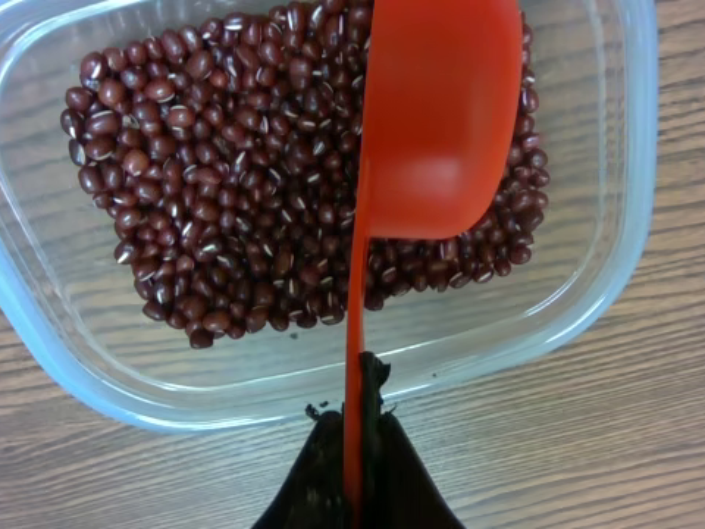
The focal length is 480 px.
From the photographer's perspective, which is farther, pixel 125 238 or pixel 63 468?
pixel 63 468

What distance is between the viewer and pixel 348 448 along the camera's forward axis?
75 millimetres

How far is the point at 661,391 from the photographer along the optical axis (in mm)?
237

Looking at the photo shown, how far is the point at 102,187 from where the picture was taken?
0.139m

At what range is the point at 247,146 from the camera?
14.8 centimetres

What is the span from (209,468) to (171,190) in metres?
0.152

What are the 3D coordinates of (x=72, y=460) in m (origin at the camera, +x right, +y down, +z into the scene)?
(-0.131, 0.092, 0.227)

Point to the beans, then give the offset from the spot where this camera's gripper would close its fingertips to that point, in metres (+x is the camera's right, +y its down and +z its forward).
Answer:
(229, 191), offset (-0.041, -0.057, 0.055)

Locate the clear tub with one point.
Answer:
(59,324)

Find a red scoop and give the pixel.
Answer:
[435,119]

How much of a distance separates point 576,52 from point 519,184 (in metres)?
0.064

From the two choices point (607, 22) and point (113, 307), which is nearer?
point (607, 22)

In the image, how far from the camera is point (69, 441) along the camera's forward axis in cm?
22.3

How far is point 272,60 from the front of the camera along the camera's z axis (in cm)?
13.9

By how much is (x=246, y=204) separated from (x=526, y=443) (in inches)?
7.49

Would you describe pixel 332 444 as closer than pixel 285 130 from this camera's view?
Yes

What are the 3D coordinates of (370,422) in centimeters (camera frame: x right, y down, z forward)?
(0.3, 2.7, 8.1)

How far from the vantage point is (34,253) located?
18.6 cm

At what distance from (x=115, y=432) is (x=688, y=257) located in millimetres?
272

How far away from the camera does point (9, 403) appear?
0.212 metres
